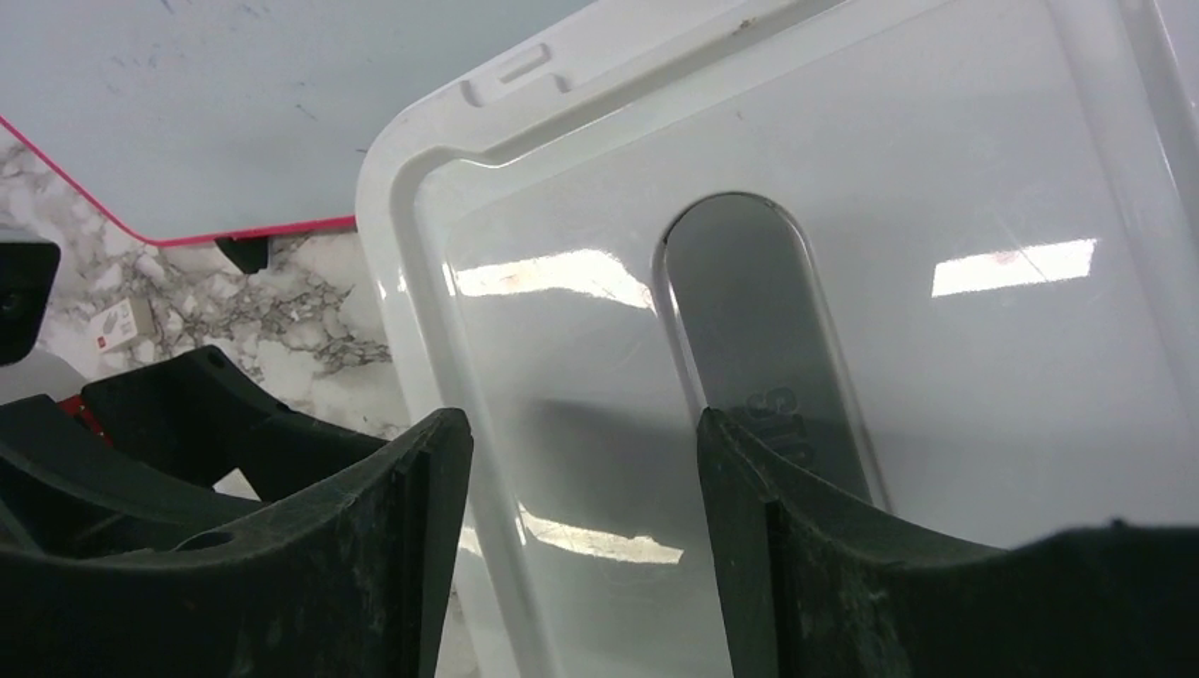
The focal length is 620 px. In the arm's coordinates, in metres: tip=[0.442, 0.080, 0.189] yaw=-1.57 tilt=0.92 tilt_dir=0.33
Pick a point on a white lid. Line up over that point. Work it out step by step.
White lid: at (955, 134)
Spot straight below the gripper: (609, 411)
Offset right in the picture ~ 0.081 m
Offset up in the picture ~ 0.063 m
Picture right, in the arm's axes = (cos(yaw), sin(yaw)) = (cos(-1.57), sin(-1.57)) = (0.001, -1.000)
Picture up, in the arm's axes = (-sin(yaw), cos(yaw)) = (1.000, 0.001)
Move = offset right * picture right + offset up * picture up = 0.081 * (0.001, -1.000) + 0.063 * (1.000, 0.001) = (0.063, -0.081) m
New position = tip + move = (0.442, 0.080) + (0.063, -0.081) = (0.505, -0.001) m
Length of the move = sqrt(0.063**2 + (-0.081)**2) = 0.103 m
Already lined up (within 0.02 m)? 0.103 >= 0.02, so no
